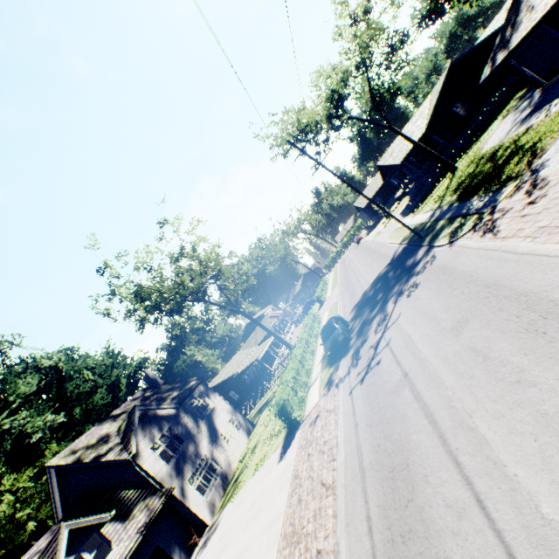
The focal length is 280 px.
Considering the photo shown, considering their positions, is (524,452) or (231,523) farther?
(231,523)

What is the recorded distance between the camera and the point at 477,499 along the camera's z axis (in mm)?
4973

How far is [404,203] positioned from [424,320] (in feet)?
121

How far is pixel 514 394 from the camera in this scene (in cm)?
570

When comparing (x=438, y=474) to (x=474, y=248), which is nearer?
(x=438, y=474)

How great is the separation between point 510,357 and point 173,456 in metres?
22.5

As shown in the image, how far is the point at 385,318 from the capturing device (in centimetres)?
1550

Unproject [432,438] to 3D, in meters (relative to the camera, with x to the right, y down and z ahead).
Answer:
(3.73, 3.87, 6.79)

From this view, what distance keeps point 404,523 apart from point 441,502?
1014 mm

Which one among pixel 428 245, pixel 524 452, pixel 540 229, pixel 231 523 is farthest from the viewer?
pixel 428 245

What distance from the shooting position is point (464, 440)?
19.7ft

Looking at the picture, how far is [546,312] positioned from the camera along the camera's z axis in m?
6.38

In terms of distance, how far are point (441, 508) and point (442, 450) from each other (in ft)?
3.95

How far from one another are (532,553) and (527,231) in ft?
28.8

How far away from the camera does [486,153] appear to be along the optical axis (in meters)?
20.4

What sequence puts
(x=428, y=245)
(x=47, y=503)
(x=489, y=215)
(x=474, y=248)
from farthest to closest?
(x=47, y=503) → (x=428, y=245) → (x=489, y=215) → (x=474, y=248)

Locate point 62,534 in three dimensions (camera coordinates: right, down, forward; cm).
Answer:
(-1052, 1238, 1355)

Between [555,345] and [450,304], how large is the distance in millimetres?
4825

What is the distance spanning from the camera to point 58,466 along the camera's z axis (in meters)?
19.6

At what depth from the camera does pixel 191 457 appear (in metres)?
21.2

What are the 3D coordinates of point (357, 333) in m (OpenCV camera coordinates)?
(5.12, 3.52, 18.31)

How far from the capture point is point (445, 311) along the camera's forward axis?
1038 cm
